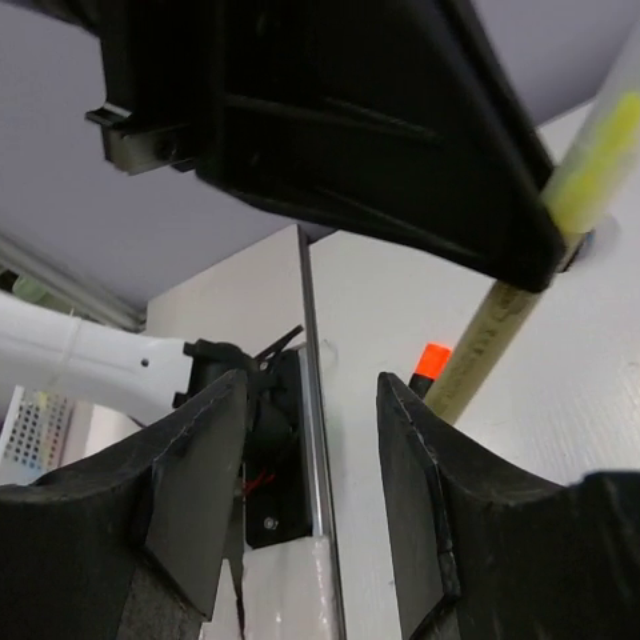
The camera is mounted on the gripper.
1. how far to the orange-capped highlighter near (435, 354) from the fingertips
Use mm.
343
